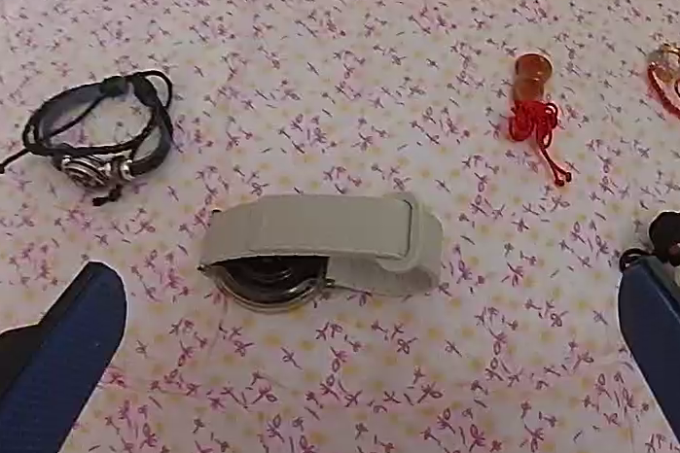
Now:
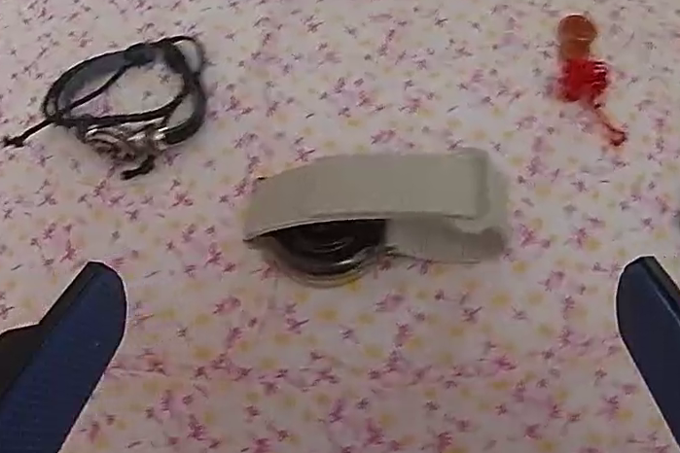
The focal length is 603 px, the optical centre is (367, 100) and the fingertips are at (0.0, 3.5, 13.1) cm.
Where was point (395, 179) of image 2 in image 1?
[333, 219]
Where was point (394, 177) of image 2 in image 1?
[332, 217]
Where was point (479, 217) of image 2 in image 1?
[405, 258]
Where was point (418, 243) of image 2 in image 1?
[357, 277]
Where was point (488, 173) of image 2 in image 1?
[416, 217]
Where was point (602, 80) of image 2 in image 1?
[552, 120]
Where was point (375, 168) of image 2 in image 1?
[315, 207]
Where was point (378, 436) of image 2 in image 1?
out of view
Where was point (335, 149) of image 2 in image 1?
[287, 184]
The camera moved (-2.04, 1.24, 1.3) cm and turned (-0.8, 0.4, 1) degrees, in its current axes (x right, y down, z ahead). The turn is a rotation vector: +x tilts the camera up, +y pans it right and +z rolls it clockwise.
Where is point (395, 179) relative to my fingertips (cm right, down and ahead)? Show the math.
Match in image 1: (333, 219)
Lens distortion: small
Corrected for the turn = (333, 219) rotated by (0.8, -0.4, -1) degrees = (331, 211)
Parallax in x = 331 − 395 = -64 px
Pixels from centre = 331 − 367 = -36 px
Depth = (focal length × move right − pixels from centre × move ahead) ÷ parallax = (603 × (-2.04) − (-36) × 1.3) ÷ (-64) = (-1230.12 − (-46.8)) ÷ (-64) = -1183.32 ÷ (-64) = 18.5 cm
Right of the camera = (x − centre x) × depth ÷ focal length = (395 − 367) × 18.5 ÷ 603 = 0.9 cm
Down from the camera = (y − centre y) × depth ÷ focal length = (179 − 100) × 18.5 ÷ 603 = 2.4 cm
Offset = (right, down, depth) − fingertips = (0.9, 2.4, 18.5) − (0.0, 3.5, 13.1) = (0.9, -1.1, 5.4) cm
If I closed now, would that point be between the fingertips? no
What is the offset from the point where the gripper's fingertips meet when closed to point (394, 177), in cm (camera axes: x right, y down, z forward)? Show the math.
Match in image 1: (332, 217)
Lens distortion: small
Corrected for the turn = (332, 217) rotated by (0.8, -0.4, -1) degrees = (330, 209)
Parallax in x = 330 − 394 = -64 px
Pixels from centre = 330 − 367 = -37 px
Depth = (focal length × move right − pixels from centre × move ahead) ÷ parallax = (603 × (-2.04) − (-37) × 1.3) ÷ (-64) = (-1230.12 − (-48.1)) ÷ (-64) = -1182.02 ÷ (-64) = 18.5 cm
Right of the camera = (x − centre x) × depth ÷ focal length = (394 − 367) × 18.5 ÷ 603 = 0.8 cm
Down from the camera = (y − centre y) × depth ÷ focal length = (177 − 100) × 18.5 ÷ 603 = 2.4 cm
Offset = (right, down, depth) − fingertips = (0.8, 2.4, 18.5) − (0.0, 3.5, 13.1) = (0.8, -1.1, 5.4) cm
If I closed now, would that point be between the fingertips? no
